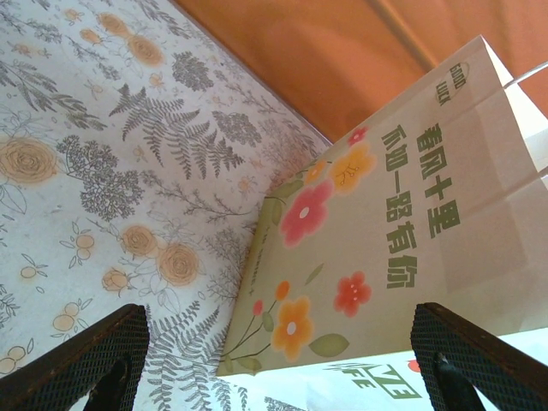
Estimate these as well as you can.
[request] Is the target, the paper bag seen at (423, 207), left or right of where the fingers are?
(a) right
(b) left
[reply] (a)
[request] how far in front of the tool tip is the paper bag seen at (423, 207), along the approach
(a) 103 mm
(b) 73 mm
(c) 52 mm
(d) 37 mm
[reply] (a)
